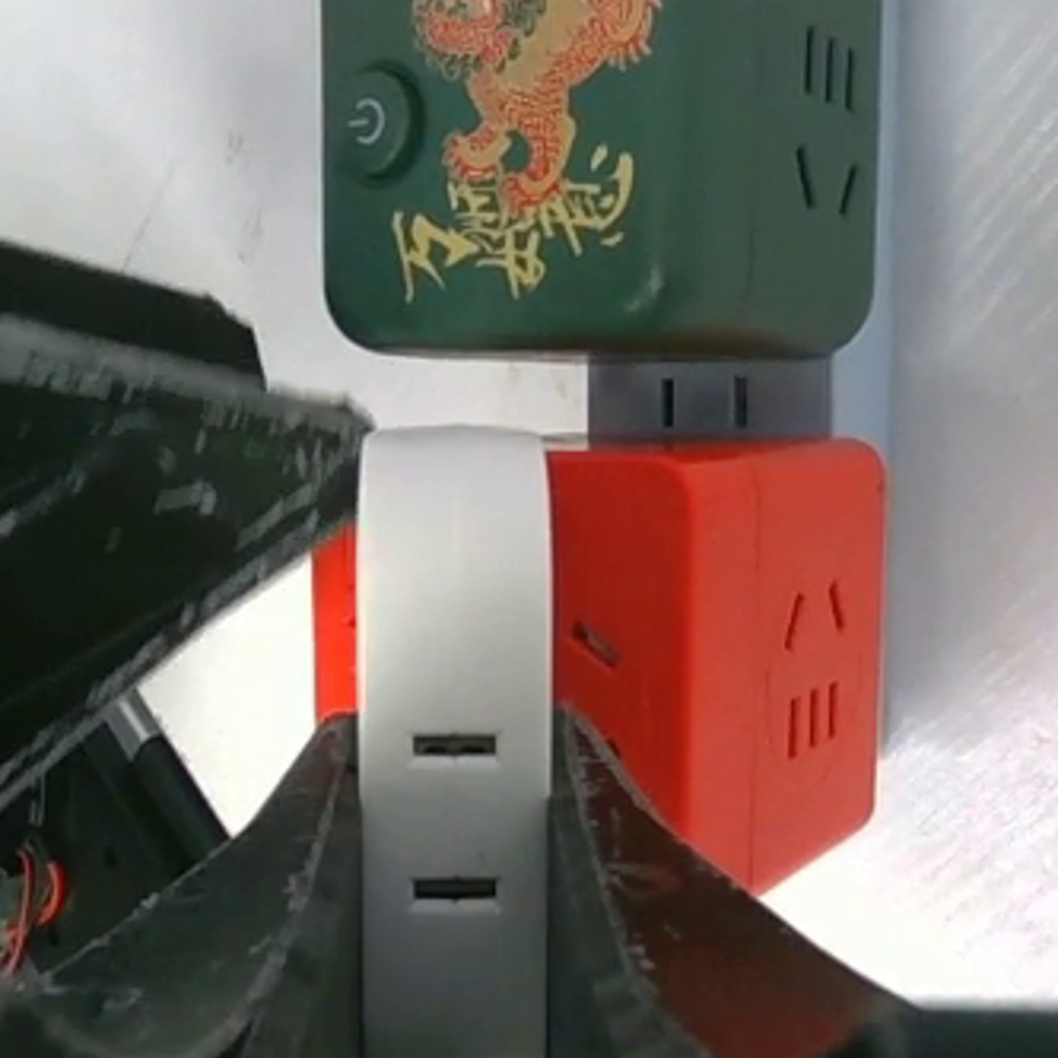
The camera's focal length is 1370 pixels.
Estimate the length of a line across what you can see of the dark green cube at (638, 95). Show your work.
Real size ≈ 7.2 cm
Endpoints: (324, 90), (876, 99)
Size in the image = √((876 - 324)² + (99 - 90)²) = 552 px
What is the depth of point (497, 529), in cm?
11.9
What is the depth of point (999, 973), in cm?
22.4
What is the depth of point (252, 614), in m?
0.328
